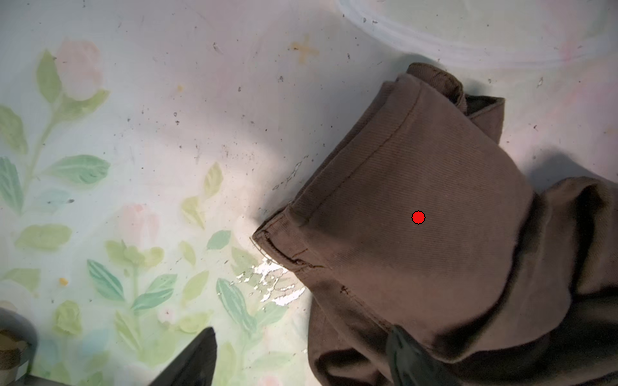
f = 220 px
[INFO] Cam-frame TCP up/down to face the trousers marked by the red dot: Up
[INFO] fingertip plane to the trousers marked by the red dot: 6.6 cm
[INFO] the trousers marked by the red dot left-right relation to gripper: Right
